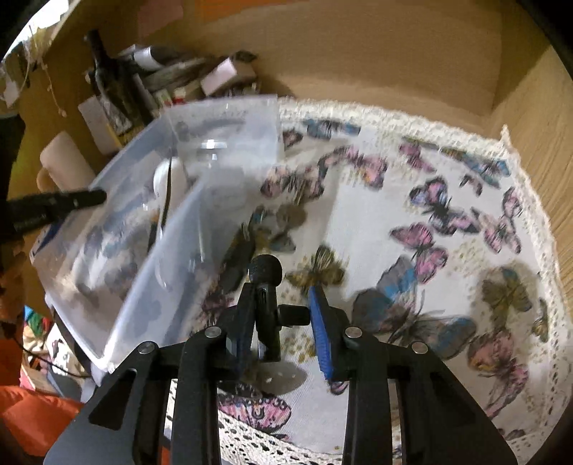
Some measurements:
The camera sees the spot at (429, 161) at a depth of 21.3 centimeters.
The camera sees the spot at (374, 307) at a depth of 13.9 centimeters.
The camera sees the spot at (167, 81) at a depth of 26.1 centimeters.
